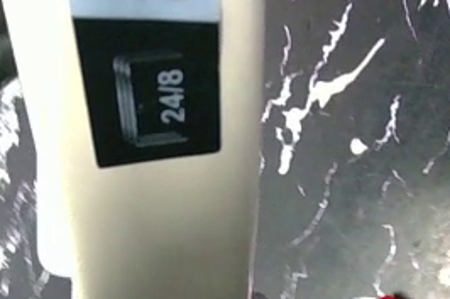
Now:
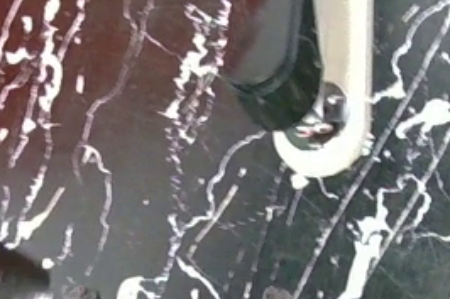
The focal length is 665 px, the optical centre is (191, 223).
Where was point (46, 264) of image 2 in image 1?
[355, 147]
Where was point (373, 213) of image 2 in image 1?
out of view
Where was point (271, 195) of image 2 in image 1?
out of view
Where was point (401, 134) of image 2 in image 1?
out of view
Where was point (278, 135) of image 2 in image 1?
out of view
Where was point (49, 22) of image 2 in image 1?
out of view
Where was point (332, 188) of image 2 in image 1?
out of view
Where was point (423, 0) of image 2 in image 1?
out of view
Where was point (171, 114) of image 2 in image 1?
out of view
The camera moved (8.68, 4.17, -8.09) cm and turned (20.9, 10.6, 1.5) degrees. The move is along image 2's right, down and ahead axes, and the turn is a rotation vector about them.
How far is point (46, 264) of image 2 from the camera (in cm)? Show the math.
Match in image 1: (355, 147)
Lens distortion: small
Corrected for the turn = (355, 147) rotated by (-20.9, -10.6, -1.5) degrees = (231, 390)
Disparity in x = 231 - 46 = 185 px
Pixels from centre = 231 - 191 = 40 px
Depth = (focal length · move right - pixels from centre · move ahead) / disparity = (665 · 8.68 - 40 · (-8.09)) / 185 = (5772.2 - (-323.6)) / 185 = 6095.8 / 185 = 33.0 cm
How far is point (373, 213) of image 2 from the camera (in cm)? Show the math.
Match in image 1: out of view, so can't triangulate
Estimated depth ≈ 24.0 cm
